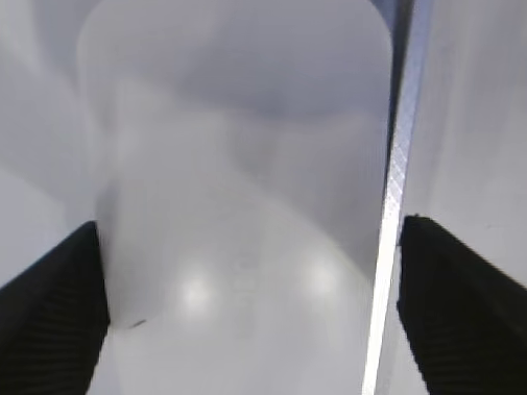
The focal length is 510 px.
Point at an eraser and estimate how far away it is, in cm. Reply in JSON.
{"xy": [238, 183], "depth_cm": 10.8}
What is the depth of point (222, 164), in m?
0.107
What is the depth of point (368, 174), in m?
0.110
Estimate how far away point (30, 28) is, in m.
0.118
